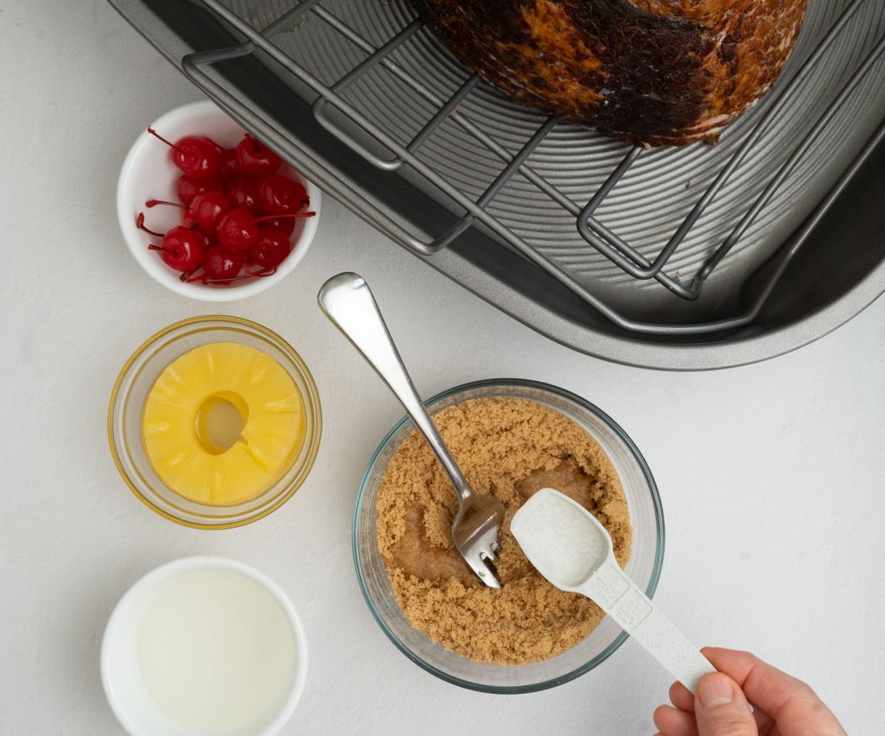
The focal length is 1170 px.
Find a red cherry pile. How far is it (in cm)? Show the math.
Pixel: (227, 211)
Opposite edges: (213, 283), (247, 135)
Apparent size = sqrt((247 - 213)^2 + (283 - 135)^2) = 152 px
Physical size: about 7.1 cm
Distance = focal length * physical size / apparent size = 1170 * 7.1 / 152 = 54.7 cm
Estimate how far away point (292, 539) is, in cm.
57.1
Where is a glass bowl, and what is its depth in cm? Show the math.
Pixel: (531, 670)
Opposite edges: (401, 650), (629, 440)
Apparent size = sqrt((629 - 401)^2 + (650 - 440)^2) = 310 px
Physical size: about 14.7 cm
Distance = focal length * physical size / apparent size = 1170 * 14.7 / 310 = 55.5 cm
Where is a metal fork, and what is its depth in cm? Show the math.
Pixel: (391, 369)
Opposite edges: (335, 276), (500, 586)
Apparent size = sqrt((500 - 335)^2 + (586 - 276)^2) = 351 px
Physical size: about 15.8 cm
Distance = focal length * physical size / apparent size = 1170 * 15.8 / 351 = 52.7 cm
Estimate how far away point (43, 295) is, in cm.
57.6
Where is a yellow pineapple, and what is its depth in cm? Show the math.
Pixel: (223, 424)
Opposite edges: (162, 480), (282, 367)
Apparent size = sqrt((282 - 162)^2 + (480 - 367)^2) = 165 px
Physical size: about 7.8 cm
Distance = focal length * physical size / apparent size = 1170 * 7.8 / 165 = 55.3 cm
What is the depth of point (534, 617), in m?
0.550
